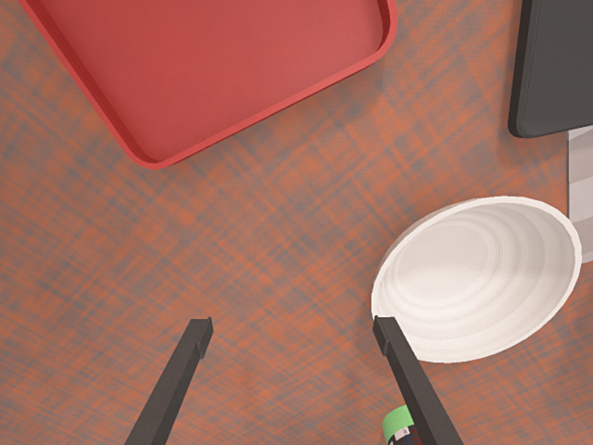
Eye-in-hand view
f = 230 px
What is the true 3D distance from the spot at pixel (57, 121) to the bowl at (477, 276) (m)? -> 0.261 m
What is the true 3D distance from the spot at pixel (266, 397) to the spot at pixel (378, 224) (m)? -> 0.184 m
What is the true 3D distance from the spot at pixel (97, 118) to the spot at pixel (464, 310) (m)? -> 0.247 m
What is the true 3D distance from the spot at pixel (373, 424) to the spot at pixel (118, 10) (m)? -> 0.347 m
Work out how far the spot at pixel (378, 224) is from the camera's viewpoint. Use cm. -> 14.4 cm
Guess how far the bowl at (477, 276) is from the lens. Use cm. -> 15.5 cm
